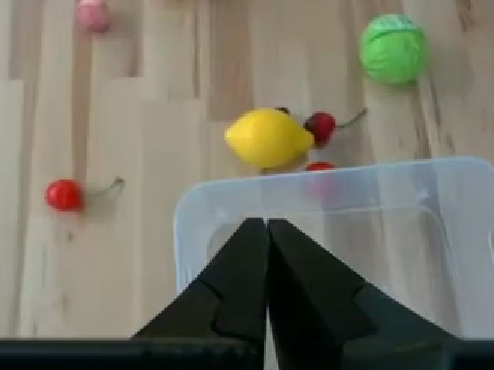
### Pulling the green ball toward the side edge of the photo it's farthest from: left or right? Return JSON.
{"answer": "left"}

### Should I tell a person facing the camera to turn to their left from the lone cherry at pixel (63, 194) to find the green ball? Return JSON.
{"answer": "yes"}

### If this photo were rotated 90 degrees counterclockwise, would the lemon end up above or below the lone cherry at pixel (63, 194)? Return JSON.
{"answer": "above"}

